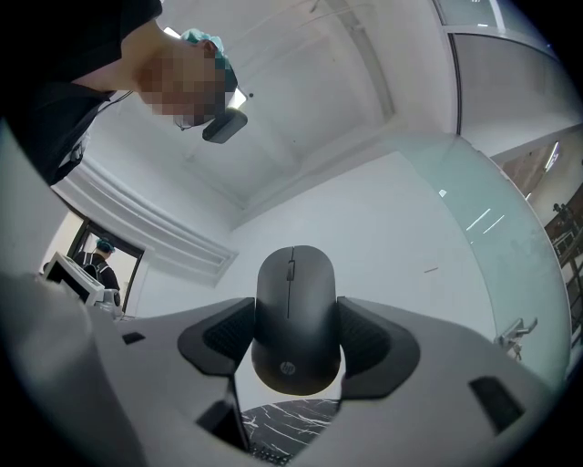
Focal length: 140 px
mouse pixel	(294,318)
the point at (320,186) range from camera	1.33 meters
